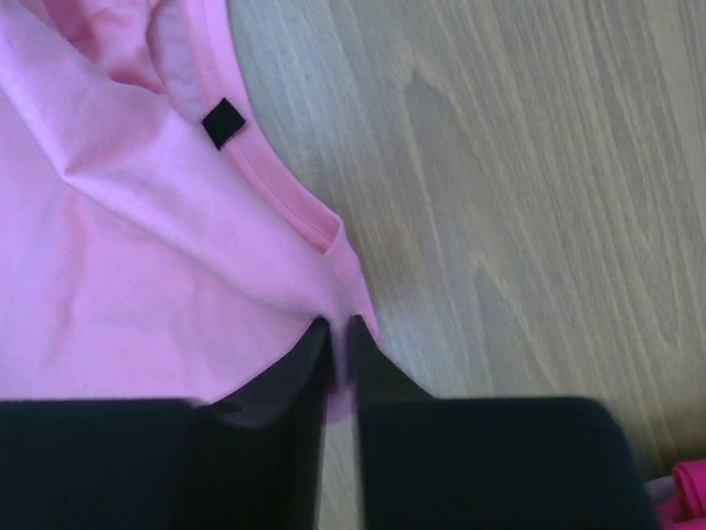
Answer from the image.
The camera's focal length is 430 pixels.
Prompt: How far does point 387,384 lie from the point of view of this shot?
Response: ~8.7 centimetres

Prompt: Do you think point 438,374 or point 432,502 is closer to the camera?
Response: Point 432,502

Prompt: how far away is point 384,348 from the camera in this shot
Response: ~24.0 centimetres

